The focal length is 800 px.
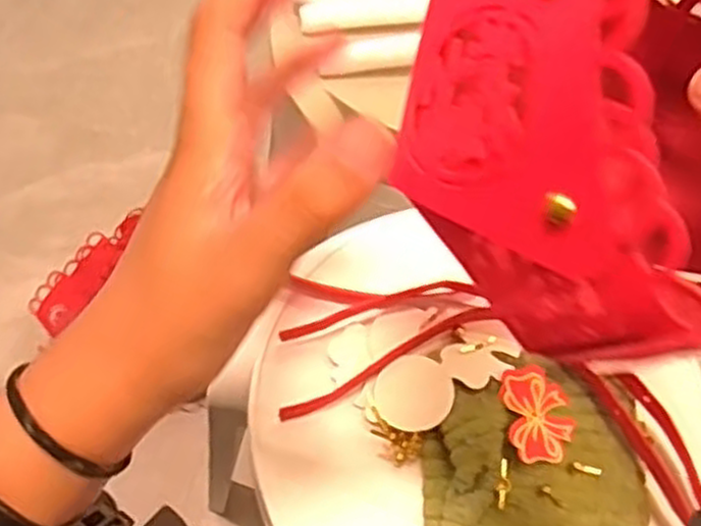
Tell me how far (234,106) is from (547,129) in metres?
0.096

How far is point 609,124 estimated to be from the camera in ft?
0.594

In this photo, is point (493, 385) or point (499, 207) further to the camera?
point (493, 385)

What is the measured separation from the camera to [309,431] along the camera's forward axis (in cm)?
42.2

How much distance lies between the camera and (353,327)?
0.444 metres

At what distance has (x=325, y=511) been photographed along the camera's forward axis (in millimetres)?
411

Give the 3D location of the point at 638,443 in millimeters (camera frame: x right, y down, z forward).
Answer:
(151, 95, 424)

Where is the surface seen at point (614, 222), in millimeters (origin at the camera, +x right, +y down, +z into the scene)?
(61, -9, 187)

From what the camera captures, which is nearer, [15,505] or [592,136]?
[592,136]

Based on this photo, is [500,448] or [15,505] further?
[500,448]

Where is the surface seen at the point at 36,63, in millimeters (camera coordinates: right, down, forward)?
(-413, -261, 1033)

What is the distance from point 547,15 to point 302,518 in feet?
0.971

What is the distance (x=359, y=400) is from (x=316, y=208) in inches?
9.58

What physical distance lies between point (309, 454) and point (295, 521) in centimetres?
3.4

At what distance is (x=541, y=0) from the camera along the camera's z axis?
196 millimetres

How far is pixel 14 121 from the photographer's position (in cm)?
95.0

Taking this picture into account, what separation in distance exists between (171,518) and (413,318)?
0.208 m

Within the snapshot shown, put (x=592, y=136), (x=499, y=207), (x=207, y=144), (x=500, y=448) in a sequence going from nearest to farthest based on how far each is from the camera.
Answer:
(x=592, y=136), (x=499, y=207), (x=207, y=144), (x=500, y=448)

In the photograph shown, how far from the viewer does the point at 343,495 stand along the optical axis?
415 mm

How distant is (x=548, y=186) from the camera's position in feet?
0.639

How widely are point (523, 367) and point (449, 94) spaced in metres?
0.255

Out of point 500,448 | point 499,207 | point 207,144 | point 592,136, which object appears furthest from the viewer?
point 500,448

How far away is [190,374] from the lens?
226mm
